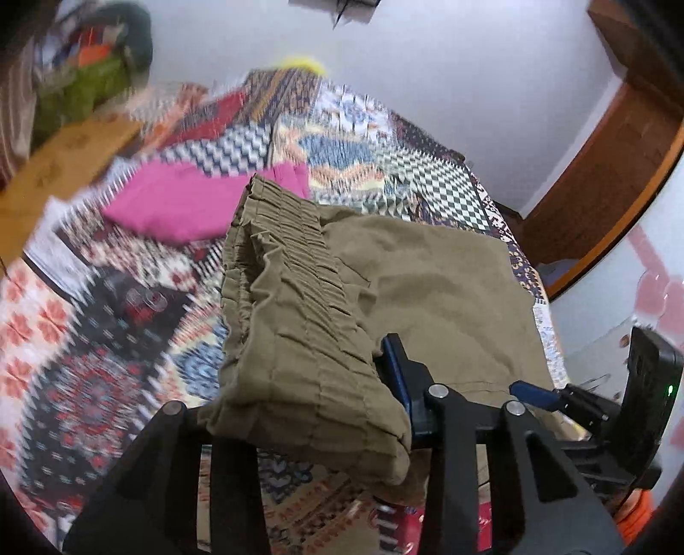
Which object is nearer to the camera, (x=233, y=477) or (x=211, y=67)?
(x=233, y=477)

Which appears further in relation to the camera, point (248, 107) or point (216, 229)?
point (248, 107)

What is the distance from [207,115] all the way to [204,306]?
1.447ft

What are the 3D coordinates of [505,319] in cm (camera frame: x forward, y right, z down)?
(26.1, 18.8, 5.2)

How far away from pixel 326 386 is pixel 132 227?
280 mm

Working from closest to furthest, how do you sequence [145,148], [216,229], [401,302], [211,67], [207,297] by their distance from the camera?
[207,297], [401,302], [216,229], [145,148], [211,67]

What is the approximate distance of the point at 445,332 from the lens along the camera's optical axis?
0.194 metres

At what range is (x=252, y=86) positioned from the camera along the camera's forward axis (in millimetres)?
458

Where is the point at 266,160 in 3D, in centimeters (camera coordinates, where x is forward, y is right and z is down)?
(36.2, -11.6, -17.5)

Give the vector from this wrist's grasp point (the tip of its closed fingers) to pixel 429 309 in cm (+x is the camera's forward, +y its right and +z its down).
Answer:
(7.6, 7.1, -0.6)

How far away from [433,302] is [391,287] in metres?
0.043

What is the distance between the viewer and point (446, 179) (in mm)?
493

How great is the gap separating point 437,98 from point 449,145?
14.13 inches

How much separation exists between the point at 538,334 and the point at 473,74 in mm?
1539

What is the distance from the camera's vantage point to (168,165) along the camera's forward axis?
30.5 cm

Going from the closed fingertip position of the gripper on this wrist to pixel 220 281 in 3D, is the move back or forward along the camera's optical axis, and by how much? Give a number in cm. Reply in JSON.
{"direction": "forward", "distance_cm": 4.5}

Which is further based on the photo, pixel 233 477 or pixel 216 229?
pixel 216 229

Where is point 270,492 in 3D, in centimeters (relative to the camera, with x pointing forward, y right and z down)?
(9.6, -3.7, 11.2)

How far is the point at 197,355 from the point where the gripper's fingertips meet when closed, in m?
0.093

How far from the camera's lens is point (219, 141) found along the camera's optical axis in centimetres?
35.4

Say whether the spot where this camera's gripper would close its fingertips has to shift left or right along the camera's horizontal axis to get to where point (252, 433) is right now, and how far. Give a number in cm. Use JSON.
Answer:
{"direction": "left", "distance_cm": 2.3}

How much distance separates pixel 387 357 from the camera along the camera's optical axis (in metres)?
0.101

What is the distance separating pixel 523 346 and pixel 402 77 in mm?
1443

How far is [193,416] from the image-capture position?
0.067 metres

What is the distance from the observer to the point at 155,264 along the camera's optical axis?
7.79 inches

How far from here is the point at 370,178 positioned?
0.350 metres

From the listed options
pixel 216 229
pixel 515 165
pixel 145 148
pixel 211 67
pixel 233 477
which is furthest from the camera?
pixel 515 165
